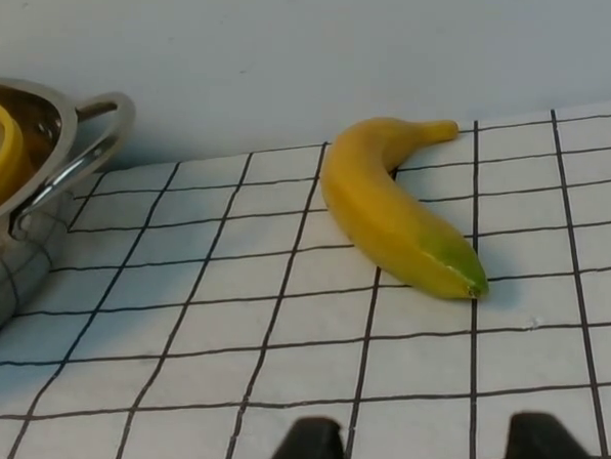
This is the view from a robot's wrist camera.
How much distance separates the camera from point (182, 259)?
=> 19.6 in
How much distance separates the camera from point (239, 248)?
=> 19.5 in
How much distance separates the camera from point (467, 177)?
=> 19.9 in
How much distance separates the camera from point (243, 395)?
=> 15.5 in
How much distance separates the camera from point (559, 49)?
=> 20.9 in
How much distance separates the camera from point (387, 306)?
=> 16.7 in
